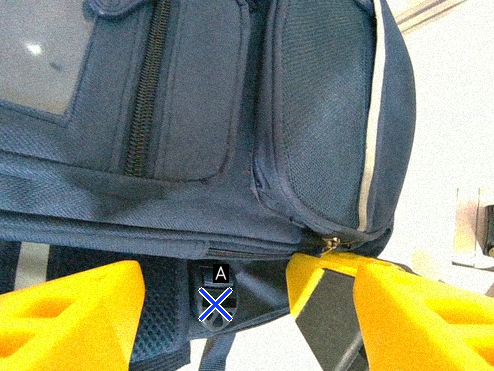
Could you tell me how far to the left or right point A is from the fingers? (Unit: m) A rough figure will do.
left: 0.02
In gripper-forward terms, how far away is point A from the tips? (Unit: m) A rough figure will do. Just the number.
0.05
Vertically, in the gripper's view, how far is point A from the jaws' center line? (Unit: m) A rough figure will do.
down: 0.07
